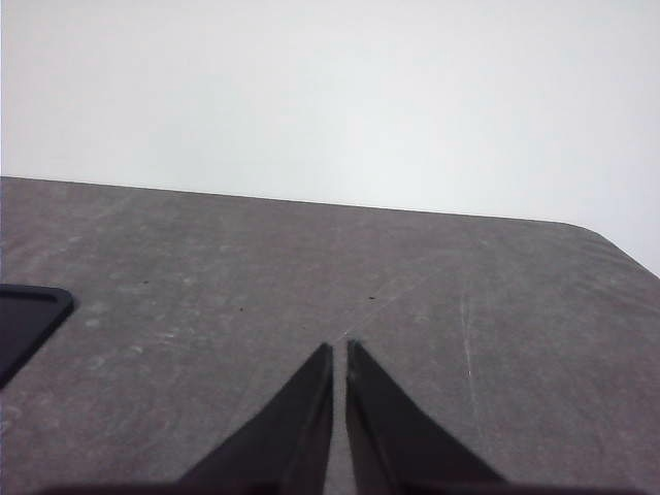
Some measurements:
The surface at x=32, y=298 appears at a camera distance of 41.2 cm.
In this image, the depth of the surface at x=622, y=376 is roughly 40.0 cm.
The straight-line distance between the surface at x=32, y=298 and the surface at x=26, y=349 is 8.1 cm.
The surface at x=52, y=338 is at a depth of 37.1 cm.
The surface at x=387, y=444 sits 7.6 cm from the camera.
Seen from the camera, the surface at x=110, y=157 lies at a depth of 70.8 cm.
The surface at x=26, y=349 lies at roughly 34.7 cm from the camera.
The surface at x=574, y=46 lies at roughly 64.9 cm from the camera.
